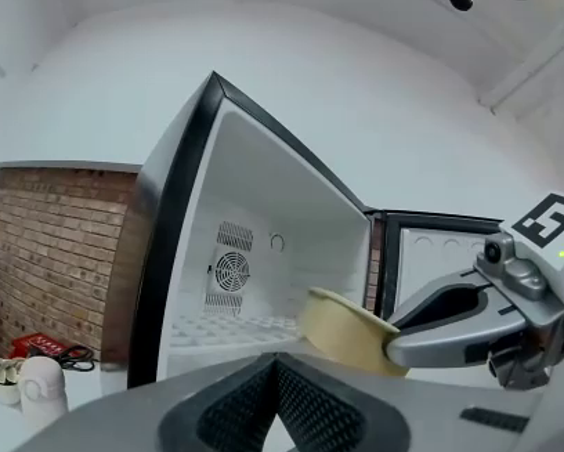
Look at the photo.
Could you figure out which of the spot at column 158, row 375 and the spot at column 368, row 259 is farther away?
Answer: spot at column 368, row 259
So how far is the spot at column 342, row 311 from the spot at column 378, row 333, in m? Round it. Number only.
Answer: 0.03
what depth is the spot at column 378, row 333 at
Answer in m. Round it. Number only.
Answer: 0.14
What's the depth to the spot at column 414, row 365, in m? Round it. Number only.
Answer: 0.12
Tell me which of the spot at column 342, row 311 and the spot at column 82, row 223 is more distant from the lens.
Answer: spot at column 82, row 223
Please report the distance between the lens and the spot at column 311, row 228. Answer in m. Round it. Number only.
Answer: 0.51
